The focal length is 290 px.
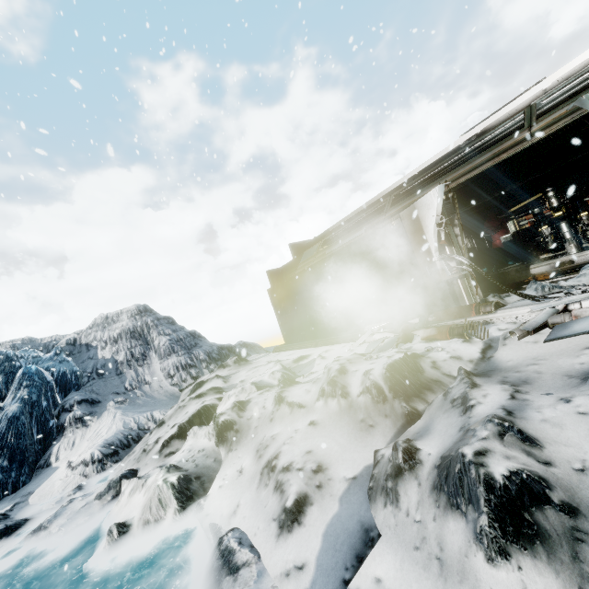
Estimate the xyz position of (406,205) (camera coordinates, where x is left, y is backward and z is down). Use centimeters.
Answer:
(-298, -784, -236)

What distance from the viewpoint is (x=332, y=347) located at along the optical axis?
9.43 metres

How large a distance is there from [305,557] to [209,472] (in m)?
2.93

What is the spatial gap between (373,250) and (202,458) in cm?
658

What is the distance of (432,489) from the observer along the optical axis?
2643 millimetres

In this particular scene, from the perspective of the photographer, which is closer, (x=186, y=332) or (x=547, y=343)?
(x=547, y=343)

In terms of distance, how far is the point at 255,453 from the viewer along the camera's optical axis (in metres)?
4.87

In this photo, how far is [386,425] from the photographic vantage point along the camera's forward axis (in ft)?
12.9

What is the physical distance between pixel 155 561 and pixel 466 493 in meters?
4.39

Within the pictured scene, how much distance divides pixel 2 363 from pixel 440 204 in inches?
688

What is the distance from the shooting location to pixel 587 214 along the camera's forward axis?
970 centimetres

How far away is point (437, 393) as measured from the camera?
4.20 m

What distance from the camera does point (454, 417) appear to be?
10.5ft

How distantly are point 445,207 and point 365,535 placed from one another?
21.5 ft

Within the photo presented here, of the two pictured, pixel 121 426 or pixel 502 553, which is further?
pixel 121 426

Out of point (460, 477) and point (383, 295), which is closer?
point (460, 477)

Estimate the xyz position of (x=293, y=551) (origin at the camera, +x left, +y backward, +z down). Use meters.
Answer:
(0.01, -2.94, 2.57)

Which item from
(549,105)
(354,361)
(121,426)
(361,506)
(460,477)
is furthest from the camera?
(121,426)

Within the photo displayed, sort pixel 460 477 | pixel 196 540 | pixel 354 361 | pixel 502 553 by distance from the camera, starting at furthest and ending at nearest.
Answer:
pixel 354 361 > pixel 196 540 > pixel 460 477 > pixel 502 553

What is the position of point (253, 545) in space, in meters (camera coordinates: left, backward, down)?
(0.46, -3.33, 2.84)

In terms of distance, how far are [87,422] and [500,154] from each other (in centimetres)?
1444

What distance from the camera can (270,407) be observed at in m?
5.71

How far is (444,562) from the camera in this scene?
2.26 m
